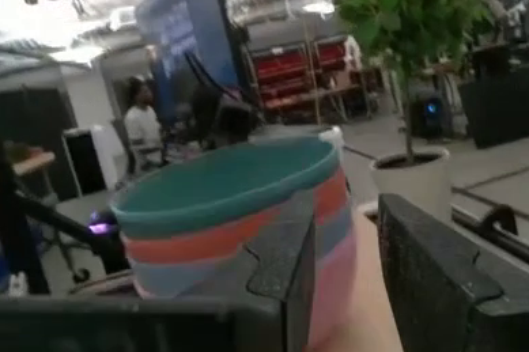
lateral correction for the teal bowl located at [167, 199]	left
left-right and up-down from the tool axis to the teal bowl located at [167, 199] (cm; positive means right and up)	-12, -11
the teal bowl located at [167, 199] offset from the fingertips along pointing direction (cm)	19
